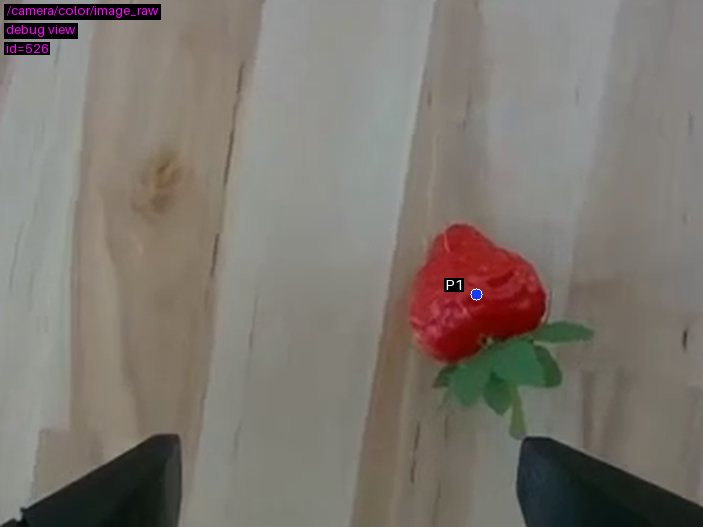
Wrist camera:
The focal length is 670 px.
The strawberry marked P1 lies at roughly 6.0 inches from the camera.
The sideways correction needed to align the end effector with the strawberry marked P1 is 1.3 inches right.
